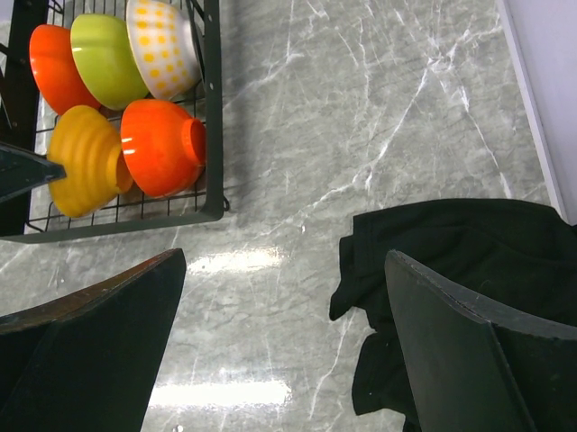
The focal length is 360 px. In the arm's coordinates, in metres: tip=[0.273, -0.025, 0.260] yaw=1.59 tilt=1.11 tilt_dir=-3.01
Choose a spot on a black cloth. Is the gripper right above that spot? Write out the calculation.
Black cloth: at (509, 249)
Where the gripper would land: (342, 280)
Error right in the picture ≈ 0.160 m
Error up in the picture ≈ 0.027 m
Picture right, in the arm's axes = (cos(yaw), sin(yaw)) = (cos(1.59), sin(1.59)) = (-0.019, 1.000)
Picture up, in the arm's axes = (-sin(yaw), cos(yaw)) = (-1.000, -0.019)
Move = error right · picture right + error up · picture up = 0.160 · (-0.019, 1.000) + 0.027 · (-1.000, -0.019) = (-0.030, 0.159) m
New position = tip + move = (0.273, -0.025) + (-0.030, 0.159) = (0.243, 0.134) m
Length of the move = √((-0.030)² + 0.159²) = 0.162 m
Lined up (within 0.02 m)? 0.162 ≥ 0.02, so no
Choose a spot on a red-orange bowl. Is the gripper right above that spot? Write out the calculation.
Red-orange bowl: at (163, 139)
Where the gripper would land: (342, 280)
Error right in the picture ≈ -0.168 m
Error up in the picture ≈ 0.138 m
Picture right, in the arm's axes = (cos(yaw), sin(yaw)) = (cos(1.59), sin(1.59)) = (-0.019, 1.000)
Picture up, in the arm's axes = (-sin(yaw), cos(yaw)) = (-1.000, -0.019)
Move = error right · picture right + error up · picture up = -0.168 · (-0.019, 1.000) + 0.138 · (-1.000, -0.019) = (-0.135, -0.171) m
New position = tip + move = (0.273, -0.025) + (-0.135, -0.171) = (0.138, -0.196) m
Length of the move = √((-0.135)² + (-0.171)²) = 0.218 m
Lined up (within 0.02 m)? 0.218 ≥ 0.02, so no
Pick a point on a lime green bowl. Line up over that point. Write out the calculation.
Lime green bowl: at (105, 63)
Where the gripper would land: (342, 280)
Error right in the picture ≈ -0.250 m
Error up in the picture ≈ 0.237 m
Picture right, in the arm's axes = (cos(yaw), sin(yaw)) = (cos(1.59), sin(1.59)) = (-0.019, 1.000)
Picture up, in the arm's axes = (-sin(yaw), cos(yaw)) = (-1.000, -0.019)
Move = error right · picture right + error up · picture up = -0.250 · (-0.019, 1.000) + 0.237 · (-1.000, -0.019) = (-0.232, -0.255) m
New position = tip + move = (0.273, -0.025) + (-0.232, -0.255) = (0.041, -0.280) m
Length of the move = √((-0.232)² + (-0.255)²) = 0.345 m
Lined up already (within 0.02 m)? 0.345 ≥ 0.02, so no
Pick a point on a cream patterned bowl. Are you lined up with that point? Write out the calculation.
Cream patterned bowl: at (159, 29)
Where the gripper would land: (342, 280)
Error right in the picture ≈ -0.176 m
Error up in the picture ≈ 0.257 m
Picture right, in the arm's axes = (cos(yaw), sin(yaw)) = (cos(1.59), sin(1.59)) = (-0.019, 1.000)
Picture up, in the arm's axes = (-sin(yaw), cos(yaw)) = (-1.000, -0.019)
Move = error right · picture right + error up · picture up = -0.176 · (-0.019, 1.000) + 0.257 · (-1.000, -0.019) = (-0.254, -0.181) m
New position = tip + move = (0.273, -0.025) + (-0.254, -0.181) = (0.019, -0.206) m
Length of the move = √((-0.254)² + (-0.181)²) = 0.312 m
Lined up (within 0.02 m)? 0.312 ≥ 0.02, so no
